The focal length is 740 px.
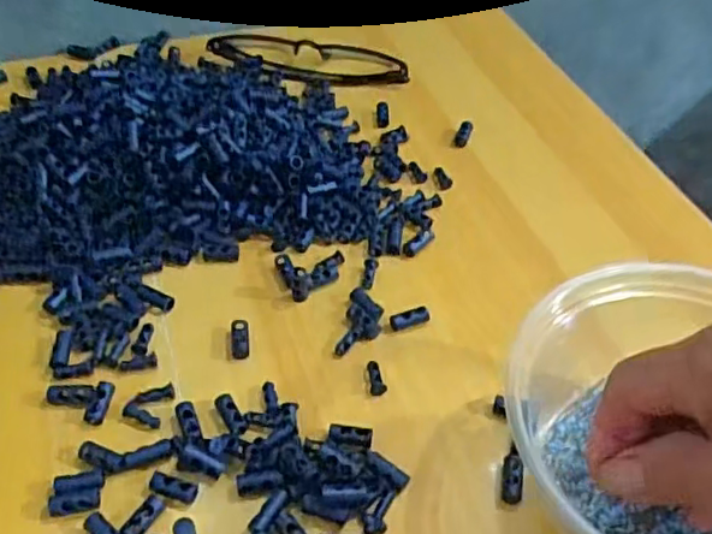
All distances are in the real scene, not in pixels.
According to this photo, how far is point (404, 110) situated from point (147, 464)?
0.904ft

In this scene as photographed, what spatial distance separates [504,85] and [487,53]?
0.04 meters

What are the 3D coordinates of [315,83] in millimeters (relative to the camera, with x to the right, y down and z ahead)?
(-27, -121, 488)

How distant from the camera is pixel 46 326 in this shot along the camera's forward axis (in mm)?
341

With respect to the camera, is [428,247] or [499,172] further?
[499,172]

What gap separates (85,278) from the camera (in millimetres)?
356

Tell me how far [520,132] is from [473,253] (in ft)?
0.38

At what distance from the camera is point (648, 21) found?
683mm

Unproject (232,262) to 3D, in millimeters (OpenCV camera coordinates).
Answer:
(-63, -2, 378)

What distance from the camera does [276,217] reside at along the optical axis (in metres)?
0.39

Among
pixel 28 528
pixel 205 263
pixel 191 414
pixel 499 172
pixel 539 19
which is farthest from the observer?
pixel 539 19

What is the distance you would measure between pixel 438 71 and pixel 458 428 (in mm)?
276

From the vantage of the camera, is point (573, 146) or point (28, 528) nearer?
point (28, 528)

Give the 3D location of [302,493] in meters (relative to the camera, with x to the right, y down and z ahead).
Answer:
(-0.021, 0.087, 0.283)

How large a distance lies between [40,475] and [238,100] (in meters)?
0.23

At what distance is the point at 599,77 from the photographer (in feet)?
2.25

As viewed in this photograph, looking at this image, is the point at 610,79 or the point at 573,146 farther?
the point at 610,79

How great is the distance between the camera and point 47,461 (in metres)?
0.30

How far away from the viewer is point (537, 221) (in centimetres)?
40.4

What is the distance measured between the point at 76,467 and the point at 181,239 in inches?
4.99

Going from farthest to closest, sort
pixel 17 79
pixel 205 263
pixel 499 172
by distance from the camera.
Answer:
pixel 17 79
pixel 499 172
pixel 205 263

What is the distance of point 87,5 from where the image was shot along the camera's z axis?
0.52m

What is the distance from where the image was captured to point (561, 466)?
0.973ft
